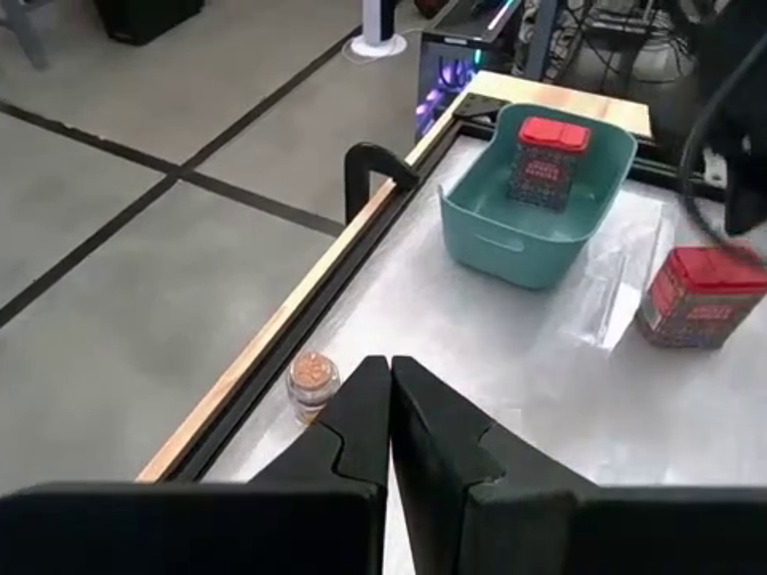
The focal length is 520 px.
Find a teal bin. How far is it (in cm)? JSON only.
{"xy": [518, 240], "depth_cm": 46.0}
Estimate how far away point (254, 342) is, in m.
0.47
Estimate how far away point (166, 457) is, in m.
0.39
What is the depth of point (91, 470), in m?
1.30
